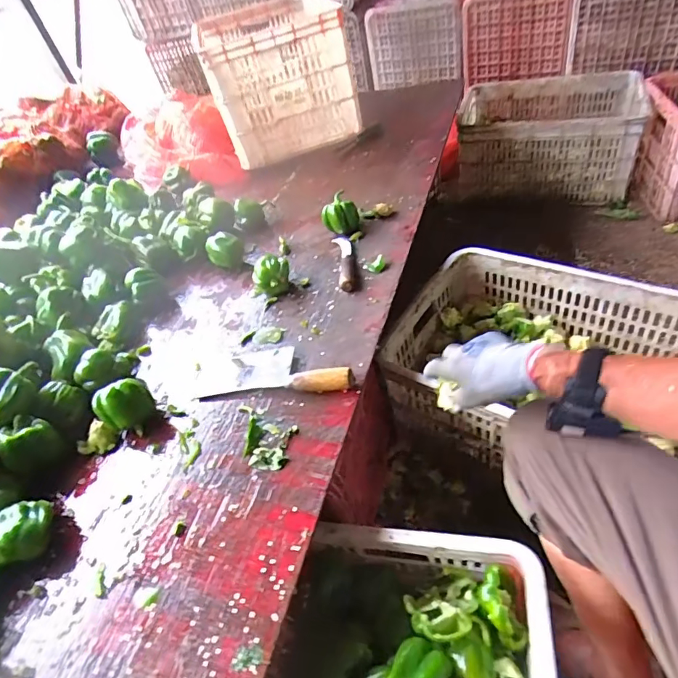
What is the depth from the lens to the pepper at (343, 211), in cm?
94.5
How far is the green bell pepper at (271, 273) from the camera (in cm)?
84.6
